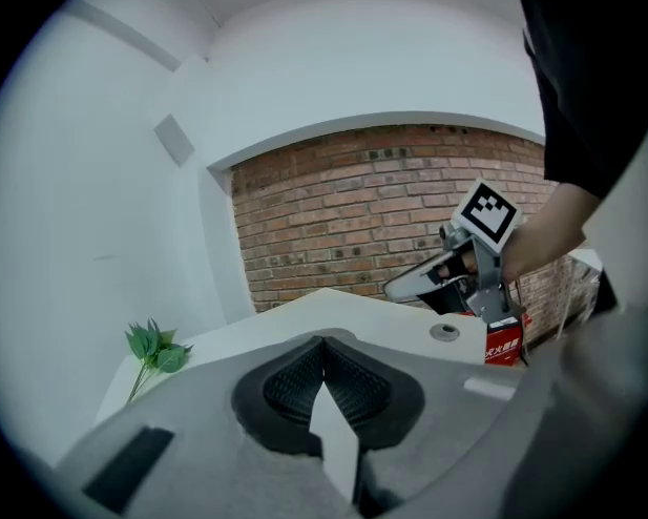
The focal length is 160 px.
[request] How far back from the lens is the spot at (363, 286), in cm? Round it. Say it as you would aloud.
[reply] seventy centimetres
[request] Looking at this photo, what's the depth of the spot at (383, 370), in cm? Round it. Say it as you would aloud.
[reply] six centimetres
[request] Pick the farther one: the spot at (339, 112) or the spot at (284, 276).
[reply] the spot at (284, 276)
